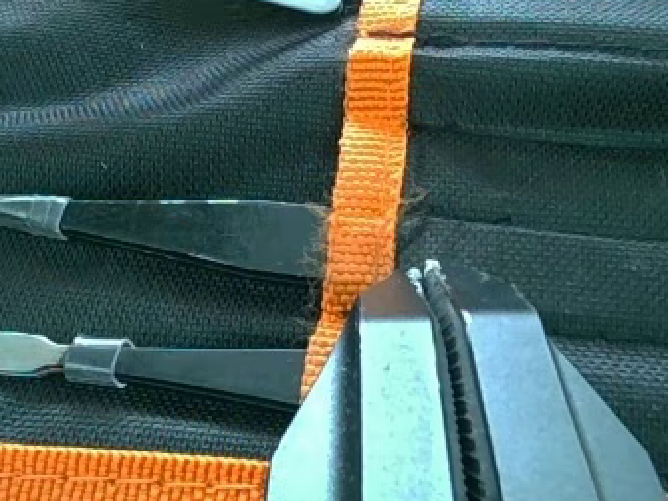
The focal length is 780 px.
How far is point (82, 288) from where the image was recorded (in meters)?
0.113

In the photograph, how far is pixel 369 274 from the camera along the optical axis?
106 mm

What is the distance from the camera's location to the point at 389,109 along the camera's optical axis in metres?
0.114

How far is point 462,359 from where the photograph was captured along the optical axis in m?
0.070

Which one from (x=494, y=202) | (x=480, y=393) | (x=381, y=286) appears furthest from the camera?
(x=494, y=202)

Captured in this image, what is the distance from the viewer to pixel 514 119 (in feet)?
0.354

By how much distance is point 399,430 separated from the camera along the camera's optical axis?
0.062 m

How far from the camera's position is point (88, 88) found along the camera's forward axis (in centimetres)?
13.2

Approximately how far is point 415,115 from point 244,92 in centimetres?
2.9

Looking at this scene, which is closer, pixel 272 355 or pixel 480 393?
pixel 480 393

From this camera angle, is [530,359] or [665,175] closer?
[530,359]

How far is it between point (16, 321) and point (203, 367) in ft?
0.113

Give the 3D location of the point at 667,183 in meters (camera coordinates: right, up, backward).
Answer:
(0.046, 0.009, -0.105)

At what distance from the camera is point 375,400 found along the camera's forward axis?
65 mm

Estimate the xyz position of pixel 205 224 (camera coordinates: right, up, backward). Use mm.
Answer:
(-19, 4, -113)

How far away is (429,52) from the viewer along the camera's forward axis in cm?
10.8

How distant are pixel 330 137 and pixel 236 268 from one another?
26 millimetres

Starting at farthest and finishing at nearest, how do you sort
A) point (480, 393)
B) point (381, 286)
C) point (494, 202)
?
point (494, 202), point (381, 286), point (480, 393)

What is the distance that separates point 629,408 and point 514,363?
0.105 feet

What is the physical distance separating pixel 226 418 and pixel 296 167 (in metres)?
0.042

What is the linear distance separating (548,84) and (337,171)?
0.107ft

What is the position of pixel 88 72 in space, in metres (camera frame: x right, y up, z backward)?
(-0.043, 0.031, -0.135)

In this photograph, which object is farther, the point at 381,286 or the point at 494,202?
the point at 494,202
